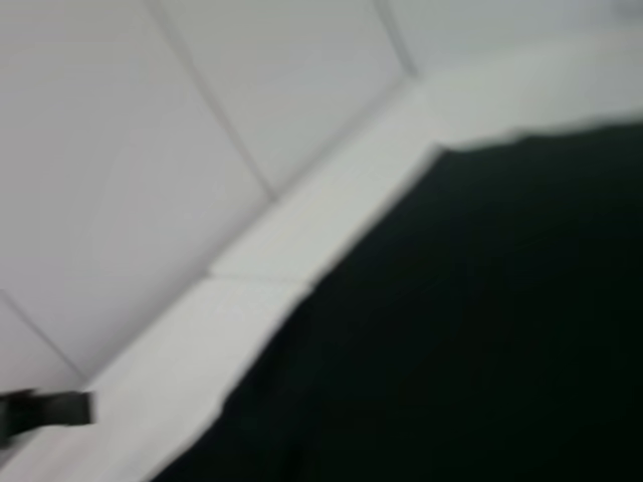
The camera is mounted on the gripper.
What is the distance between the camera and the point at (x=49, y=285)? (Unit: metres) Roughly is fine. 0.82 metres
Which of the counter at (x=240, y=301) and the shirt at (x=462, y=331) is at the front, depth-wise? The shirt
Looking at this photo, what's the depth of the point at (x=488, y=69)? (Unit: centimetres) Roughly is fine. 106 centimetres
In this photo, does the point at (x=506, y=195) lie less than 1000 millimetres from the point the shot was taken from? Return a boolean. True
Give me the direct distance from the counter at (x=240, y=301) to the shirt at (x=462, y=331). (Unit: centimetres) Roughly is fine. 36 centimetres
